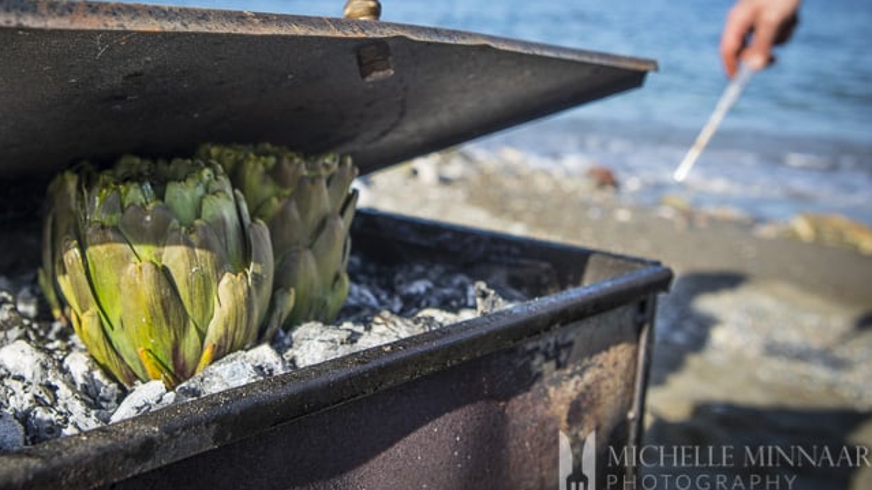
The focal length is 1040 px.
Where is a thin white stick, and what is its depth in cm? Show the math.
Location: (714, 120)
Opposite edges: (677, 180), (749, 66)
Span in pixels = sqrt((749 - 677)^2 + (180 - 66)^2) = 135 px
Physical span: about 13.8 cm
Depth = focal length * physical span / span in pixels = 1040 * 13.8 / 135 = 106.3 cm
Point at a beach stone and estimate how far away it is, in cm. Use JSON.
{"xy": [837, 232], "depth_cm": 269.5}
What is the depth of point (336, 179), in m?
0.94
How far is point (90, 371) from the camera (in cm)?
84.0
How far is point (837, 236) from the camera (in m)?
2.68
